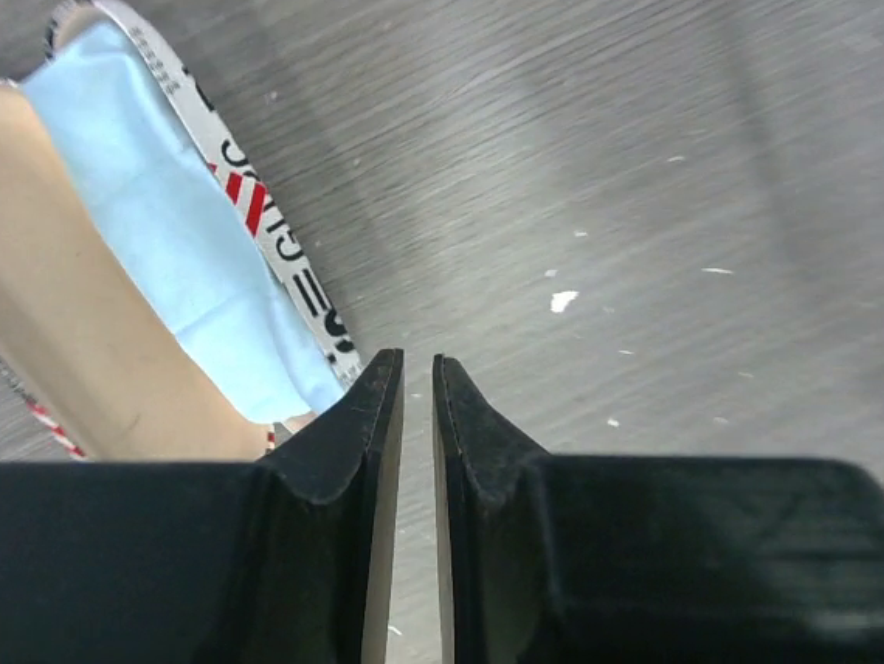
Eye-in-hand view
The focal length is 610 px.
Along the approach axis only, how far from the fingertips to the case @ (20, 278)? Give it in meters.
~0.04 m
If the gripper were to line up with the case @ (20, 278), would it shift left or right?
left
